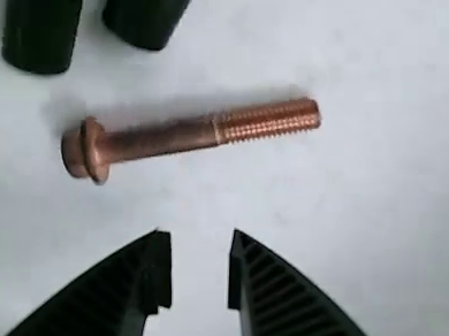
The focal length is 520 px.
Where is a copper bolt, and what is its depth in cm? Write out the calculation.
Position in the image: (90, 149)
Endpoints: (64, 158), (289, 100)
Apparent size = sqrt((289 - 64)^2 + (158 - 100)^2) = 232 px
Physical size: about 6.8 cm
Depth = focal length * physical size / apparent size = 520 * 6.8 / 232 = 15.2 cm
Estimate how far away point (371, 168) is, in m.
0.160
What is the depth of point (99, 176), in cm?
15.7
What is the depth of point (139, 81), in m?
0.149
